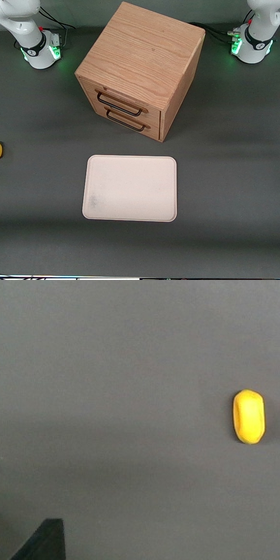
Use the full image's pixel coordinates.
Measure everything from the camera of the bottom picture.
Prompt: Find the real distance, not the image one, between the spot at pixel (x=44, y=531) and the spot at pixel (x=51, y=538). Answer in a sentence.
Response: The estimated distance from the spot at pixel (x=51, y=538) to the spot at pixel (x=44, y=531) is 0.2 inches.

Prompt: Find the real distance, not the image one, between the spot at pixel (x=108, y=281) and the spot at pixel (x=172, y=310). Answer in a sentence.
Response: The estimated distance from the spot at pixel (x=172, y=310) to the spot at pixel (x=108, y=281) is 4.1 inches.

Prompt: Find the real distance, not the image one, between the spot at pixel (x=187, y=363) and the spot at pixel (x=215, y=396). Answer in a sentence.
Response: The estimated distance from the spot at pixel (x=215, y=396) to the spot at pixel (x=187, y=363) is 2.6 inches.

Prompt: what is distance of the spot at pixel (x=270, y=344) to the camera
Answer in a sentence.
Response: The spot at pixel (x=270, y=344) appears at a camera distance of 21.2 inches.

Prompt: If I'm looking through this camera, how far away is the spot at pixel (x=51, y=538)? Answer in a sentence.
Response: Measured from the camera, the spot at pixel (x=51, y=538) is 5.5 inches away.

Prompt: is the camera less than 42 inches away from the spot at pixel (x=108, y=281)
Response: Yes.

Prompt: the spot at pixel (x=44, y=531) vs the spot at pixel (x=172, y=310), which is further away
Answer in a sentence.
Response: Of the two, the spot at pixel (x=44, y=531) and the spot at pixel (x=172, y=310), the farther is the spot at pixel (x=172, y=310).

